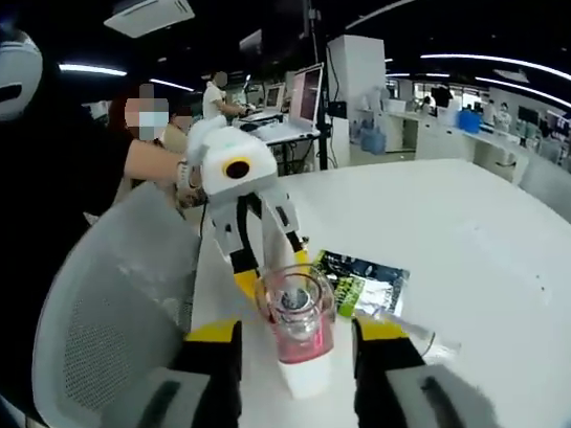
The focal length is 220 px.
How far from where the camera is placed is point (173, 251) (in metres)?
0.379

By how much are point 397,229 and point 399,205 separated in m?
0.111

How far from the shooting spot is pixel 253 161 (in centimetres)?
19.8

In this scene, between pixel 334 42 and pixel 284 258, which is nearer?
pixel 284 258

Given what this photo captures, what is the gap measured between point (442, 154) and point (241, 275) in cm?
285.2

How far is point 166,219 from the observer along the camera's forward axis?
0.392m

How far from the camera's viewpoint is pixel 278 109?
149.1cm

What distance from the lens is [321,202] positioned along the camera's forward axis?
1.776 feet

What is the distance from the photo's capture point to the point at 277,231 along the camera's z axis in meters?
0.127

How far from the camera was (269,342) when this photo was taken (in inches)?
9.29

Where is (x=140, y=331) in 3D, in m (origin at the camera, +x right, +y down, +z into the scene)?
(-0.197, 0.153, 0.217)

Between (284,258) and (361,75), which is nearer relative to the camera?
(284,258)

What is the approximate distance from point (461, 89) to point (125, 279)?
19.502 ft

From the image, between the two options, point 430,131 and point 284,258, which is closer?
point 284,258

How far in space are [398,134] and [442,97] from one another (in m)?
1.301

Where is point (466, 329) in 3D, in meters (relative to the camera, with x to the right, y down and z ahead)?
(0.239, 0.152, 0.187)

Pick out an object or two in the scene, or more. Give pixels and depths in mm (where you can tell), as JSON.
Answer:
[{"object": "clear tube", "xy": [416, 334]}, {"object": "dark printed packet", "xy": [361, 276], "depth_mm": 310}]

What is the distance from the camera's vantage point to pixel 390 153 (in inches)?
129.53
